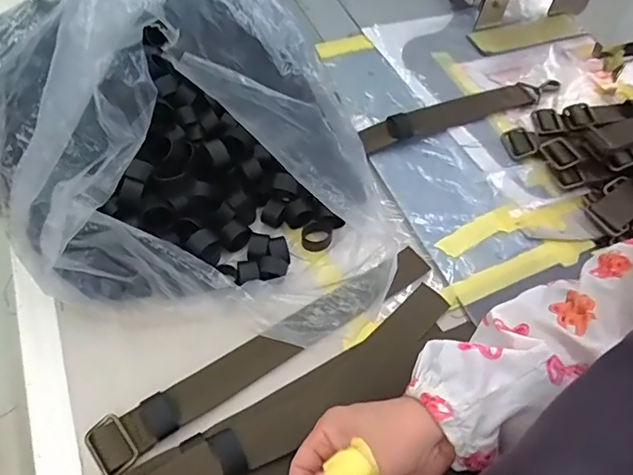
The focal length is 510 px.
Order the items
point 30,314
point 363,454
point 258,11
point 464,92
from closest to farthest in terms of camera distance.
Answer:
point 363,454 → point 258,11 → point 30,314 → point 464,92

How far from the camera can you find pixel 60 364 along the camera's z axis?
0.431 meters

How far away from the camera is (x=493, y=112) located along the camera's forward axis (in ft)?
2.097

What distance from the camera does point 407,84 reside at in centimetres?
65.4

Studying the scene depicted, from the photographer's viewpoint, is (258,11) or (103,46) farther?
(258,11)

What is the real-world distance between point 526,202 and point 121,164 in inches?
16.49

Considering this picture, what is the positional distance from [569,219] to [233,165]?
0.368 metres

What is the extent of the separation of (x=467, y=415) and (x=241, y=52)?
0.980 feet

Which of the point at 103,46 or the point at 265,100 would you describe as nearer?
the point at 103,46

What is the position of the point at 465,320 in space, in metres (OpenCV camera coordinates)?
(0.140, 0.078, 0.478)

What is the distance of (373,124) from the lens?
60.1cm

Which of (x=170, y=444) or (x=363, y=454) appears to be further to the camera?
(x=170, y=444)

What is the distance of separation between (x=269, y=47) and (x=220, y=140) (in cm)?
13.4

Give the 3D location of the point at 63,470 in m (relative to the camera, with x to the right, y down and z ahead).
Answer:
(-0.193, 0.177, 0.386)

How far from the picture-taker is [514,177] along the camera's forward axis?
578 mm

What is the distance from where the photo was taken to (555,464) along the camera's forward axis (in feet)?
0.698

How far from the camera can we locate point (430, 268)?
50.3 centimetres

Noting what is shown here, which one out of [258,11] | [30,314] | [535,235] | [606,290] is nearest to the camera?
[606,290]

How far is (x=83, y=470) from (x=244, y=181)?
28.5cm

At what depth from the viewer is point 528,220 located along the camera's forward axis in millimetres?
537

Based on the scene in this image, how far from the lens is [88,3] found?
29.3 cm

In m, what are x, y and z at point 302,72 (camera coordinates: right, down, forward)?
(-0.011, -0.133, 0.410)

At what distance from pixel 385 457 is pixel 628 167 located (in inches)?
17.10
